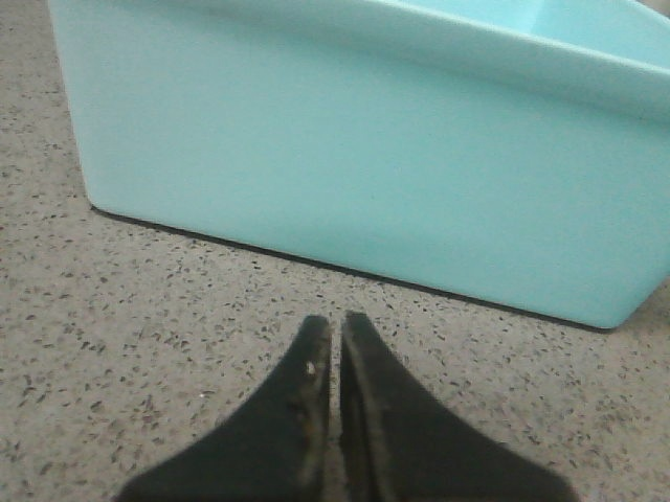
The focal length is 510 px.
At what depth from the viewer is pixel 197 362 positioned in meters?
0.16

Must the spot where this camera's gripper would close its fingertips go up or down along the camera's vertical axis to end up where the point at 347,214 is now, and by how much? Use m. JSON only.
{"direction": "up", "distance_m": 0.039}

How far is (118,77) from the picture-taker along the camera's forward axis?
166mm

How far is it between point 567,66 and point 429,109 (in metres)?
0.04

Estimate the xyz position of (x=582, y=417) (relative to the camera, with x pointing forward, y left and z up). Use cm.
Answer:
(17.6, -8.4, -6.4)

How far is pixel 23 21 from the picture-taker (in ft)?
1.15

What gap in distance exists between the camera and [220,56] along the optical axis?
6.19 inches

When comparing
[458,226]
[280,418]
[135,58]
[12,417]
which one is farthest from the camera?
[458,226]

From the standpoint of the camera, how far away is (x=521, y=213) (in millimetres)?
178

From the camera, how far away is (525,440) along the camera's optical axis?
164 mm

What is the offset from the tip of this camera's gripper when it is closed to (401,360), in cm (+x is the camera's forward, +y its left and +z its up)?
(6.3, -2.3, -1.2)

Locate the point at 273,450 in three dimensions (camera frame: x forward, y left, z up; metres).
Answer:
(0.061, 0.007, -0.026)

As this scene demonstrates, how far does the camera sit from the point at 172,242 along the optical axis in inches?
7.99

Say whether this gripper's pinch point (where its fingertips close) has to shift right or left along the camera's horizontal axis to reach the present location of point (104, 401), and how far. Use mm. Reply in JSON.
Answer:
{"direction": "left", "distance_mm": 64}

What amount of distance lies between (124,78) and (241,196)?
54mm

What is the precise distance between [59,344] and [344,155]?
10.6 centimetres

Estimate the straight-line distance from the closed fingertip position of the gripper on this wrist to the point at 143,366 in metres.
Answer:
0.07

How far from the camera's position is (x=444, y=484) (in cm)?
5.2

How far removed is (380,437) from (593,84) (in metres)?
0.13

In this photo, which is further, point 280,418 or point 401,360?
point 401,360

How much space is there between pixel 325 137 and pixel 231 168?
36 millimetres

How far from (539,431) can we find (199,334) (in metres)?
0.12

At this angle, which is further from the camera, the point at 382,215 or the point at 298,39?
the point at 382,215

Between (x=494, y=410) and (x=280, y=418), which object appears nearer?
(x=280, y=418)

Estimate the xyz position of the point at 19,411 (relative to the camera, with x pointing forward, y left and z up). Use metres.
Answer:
(0.138, 0.084, -0.048)

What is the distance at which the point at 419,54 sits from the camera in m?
0.15

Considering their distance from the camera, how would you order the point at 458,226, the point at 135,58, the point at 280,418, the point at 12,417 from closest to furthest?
the point at 280,418
the point at 12,417
the point at 135,58
the point at 458,226
